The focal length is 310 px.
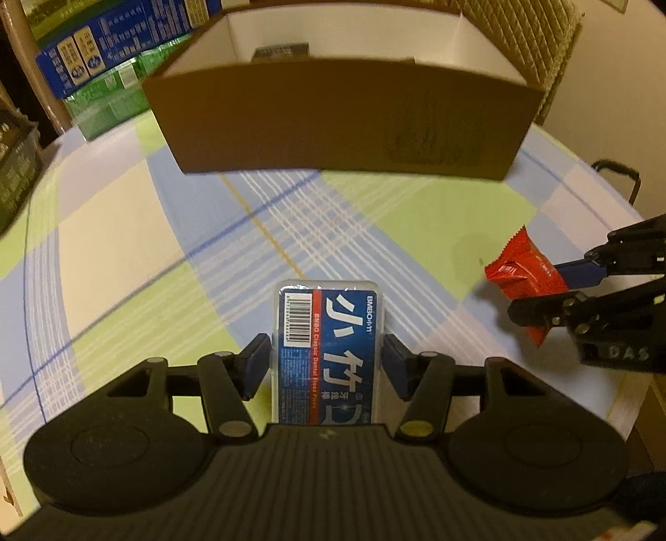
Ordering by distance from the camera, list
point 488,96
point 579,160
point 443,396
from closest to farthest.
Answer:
point 443,396
point 488,96
point 579,160

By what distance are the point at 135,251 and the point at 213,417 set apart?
25.3 cm

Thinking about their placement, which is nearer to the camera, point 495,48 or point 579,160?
point 495,48

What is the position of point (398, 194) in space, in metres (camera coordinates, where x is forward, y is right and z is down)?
(0.276, 0.063, -0.070)

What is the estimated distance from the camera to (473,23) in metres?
0.28

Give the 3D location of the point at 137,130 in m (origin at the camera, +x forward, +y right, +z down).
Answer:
(0.352, -0.278, -0.203)

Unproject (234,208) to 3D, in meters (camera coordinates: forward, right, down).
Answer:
(0.273, -0.088, -0.057)

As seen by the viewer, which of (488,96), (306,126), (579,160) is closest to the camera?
(488,96)

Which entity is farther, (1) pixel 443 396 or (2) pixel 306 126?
(2) pixel 306 126

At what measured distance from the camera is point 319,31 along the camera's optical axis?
346 mm

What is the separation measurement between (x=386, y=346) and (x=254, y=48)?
45.5cm

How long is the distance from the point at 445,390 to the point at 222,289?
0.655 feet

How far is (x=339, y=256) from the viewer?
9.73 inches

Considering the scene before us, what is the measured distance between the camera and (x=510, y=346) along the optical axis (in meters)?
0.20

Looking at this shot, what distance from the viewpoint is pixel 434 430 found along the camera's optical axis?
0.06 meters

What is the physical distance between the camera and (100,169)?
318 millimetres

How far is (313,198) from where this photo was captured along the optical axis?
0.28 m

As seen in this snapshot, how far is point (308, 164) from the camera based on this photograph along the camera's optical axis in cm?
28.5

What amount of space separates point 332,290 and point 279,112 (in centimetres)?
16.6

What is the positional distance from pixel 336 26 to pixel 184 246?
359mm

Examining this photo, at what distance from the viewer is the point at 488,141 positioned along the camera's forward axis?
9.32 inches

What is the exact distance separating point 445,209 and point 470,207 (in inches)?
1.06
